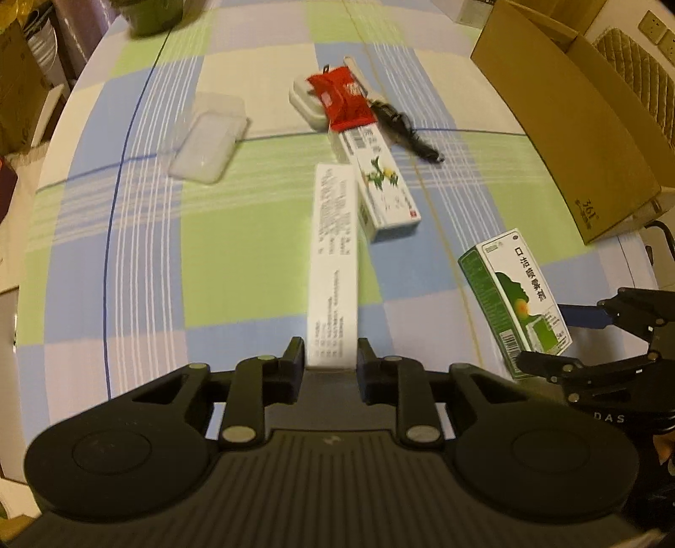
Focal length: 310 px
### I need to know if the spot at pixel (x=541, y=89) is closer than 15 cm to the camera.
No.

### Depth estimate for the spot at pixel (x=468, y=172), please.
29.1 cm.

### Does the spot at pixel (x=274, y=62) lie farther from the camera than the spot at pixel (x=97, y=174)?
Yes.

